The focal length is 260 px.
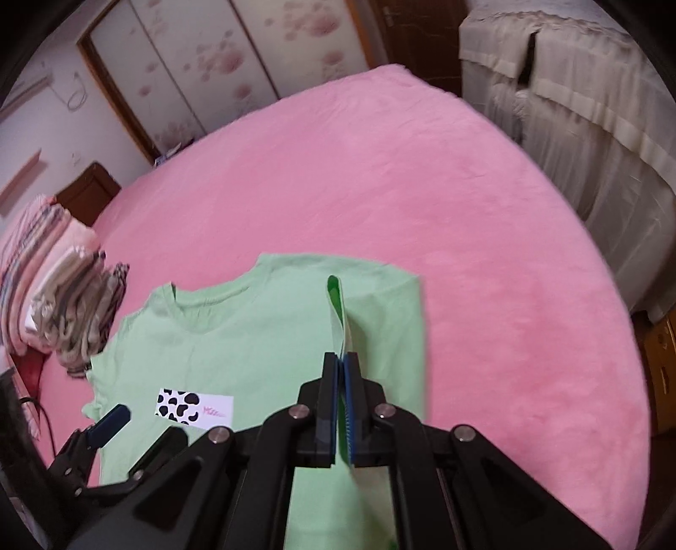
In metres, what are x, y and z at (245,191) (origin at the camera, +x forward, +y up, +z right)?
(0.430, 0.185, -0.175)

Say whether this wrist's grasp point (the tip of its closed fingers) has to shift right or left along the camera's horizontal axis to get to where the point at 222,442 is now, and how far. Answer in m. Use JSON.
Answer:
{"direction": "left", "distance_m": 0.033}

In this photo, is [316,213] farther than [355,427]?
Yes

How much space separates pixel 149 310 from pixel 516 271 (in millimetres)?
482

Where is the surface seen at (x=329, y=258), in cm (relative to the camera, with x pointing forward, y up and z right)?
(25.1, 3.3, -1.0)

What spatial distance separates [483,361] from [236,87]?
6.884ft

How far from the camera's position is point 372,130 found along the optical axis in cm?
40.5

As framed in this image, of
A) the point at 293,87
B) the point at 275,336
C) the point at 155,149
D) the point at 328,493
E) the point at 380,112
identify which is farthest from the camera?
the point at 155,149

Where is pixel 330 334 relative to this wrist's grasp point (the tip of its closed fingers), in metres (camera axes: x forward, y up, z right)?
(0.080, 0.002, -0.009)

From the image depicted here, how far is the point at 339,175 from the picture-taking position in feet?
1.14

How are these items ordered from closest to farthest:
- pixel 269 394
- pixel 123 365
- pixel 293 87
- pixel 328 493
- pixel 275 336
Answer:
pixel 328 493
pixel 269 394
pixel 275 336
pixel 123 365
pixel 293 87

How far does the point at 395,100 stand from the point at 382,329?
56.7 cm

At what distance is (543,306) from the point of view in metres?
0.16

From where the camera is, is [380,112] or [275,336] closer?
[275,336]

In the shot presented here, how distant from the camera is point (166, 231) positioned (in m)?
0.49

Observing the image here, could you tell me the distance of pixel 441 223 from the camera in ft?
0.78

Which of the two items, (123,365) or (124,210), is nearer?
(123,365)

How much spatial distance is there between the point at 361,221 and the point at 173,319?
0.27 m

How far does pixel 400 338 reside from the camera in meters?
0.19

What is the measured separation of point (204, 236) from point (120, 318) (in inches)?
10.20

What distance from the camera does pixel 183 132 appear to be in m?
1.56

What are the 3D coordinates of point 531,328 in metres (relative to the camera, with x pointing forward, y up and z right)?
(0.160, -0.029, 0.149)

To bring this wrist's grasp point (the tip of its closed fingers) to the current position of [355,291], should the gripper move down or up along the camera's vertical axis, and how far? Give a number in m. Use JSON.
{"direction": "up", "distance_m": 0.037}

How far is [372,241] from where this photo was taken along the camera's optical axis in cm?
25.5

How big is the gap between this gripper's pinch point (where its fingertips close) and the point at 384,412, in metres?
0.06

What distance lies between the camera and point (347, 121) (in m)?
0.48

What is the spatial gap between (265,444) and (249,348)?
7.24 inches
